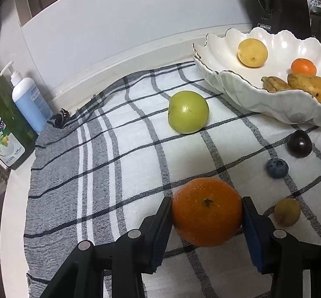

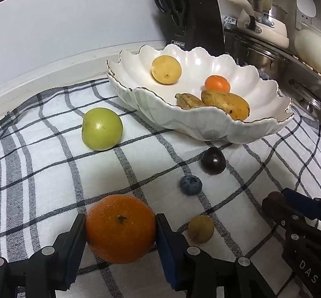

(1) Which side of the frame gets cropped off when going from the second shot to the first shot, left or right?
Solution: Right
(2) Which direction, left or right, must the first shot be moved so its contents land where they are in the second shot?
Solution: Left
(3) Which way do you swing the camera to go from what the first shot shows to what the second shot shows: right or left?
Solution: Right
